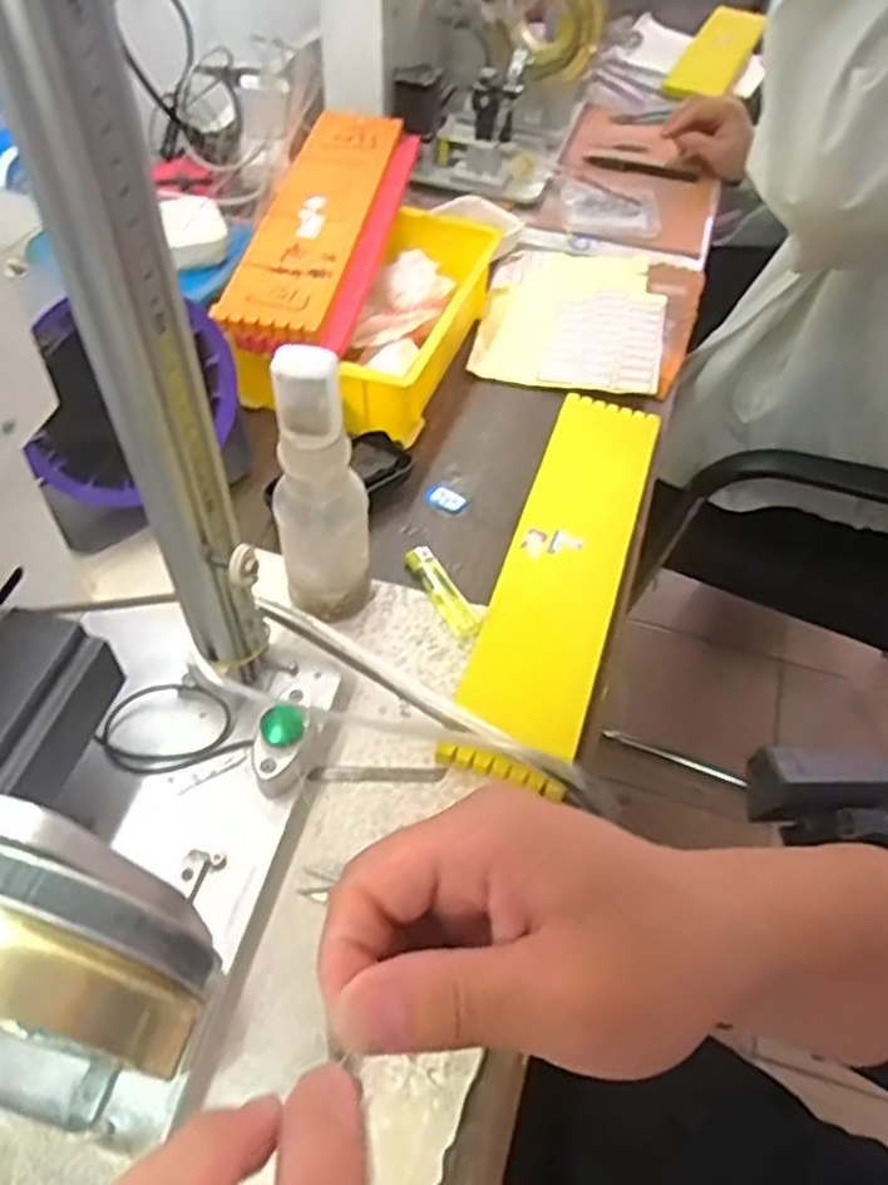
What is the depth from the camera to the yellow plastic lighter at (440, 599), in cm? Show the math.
Edge pixels: (405, 554), (478, 632)
Real size across the view ≈ 7.5 cm
Apparent size = √((478 − 405)² + (632 − 554)²) = 107 px
Focal length ≈ 820 px
Distance from the camera = focal length × real size / apparent size = 820 × 7.5 / 107 = 57.5 cm
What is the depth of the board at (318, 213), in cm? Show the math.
Edge pixels: (384, 116), (267, 336)
Real size across the view ≈ 21.2 cm
Apparent size = √((384 − 267)² + (336 − 116)²) = 249 px
Distance from the camera = focal length × real size / apparent size = 820 × 21.2 / 249 = 69.8 cm
